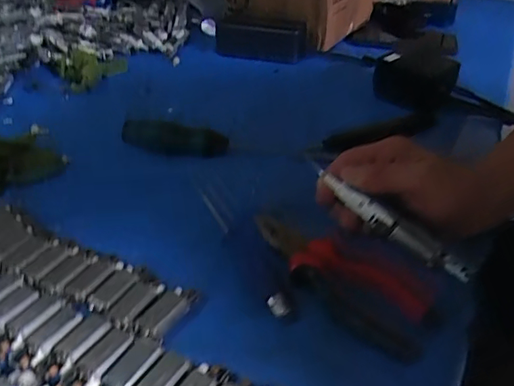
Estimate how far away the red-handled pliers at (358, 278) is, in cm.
35.9
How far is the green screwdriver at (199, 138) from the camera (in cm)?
52.4
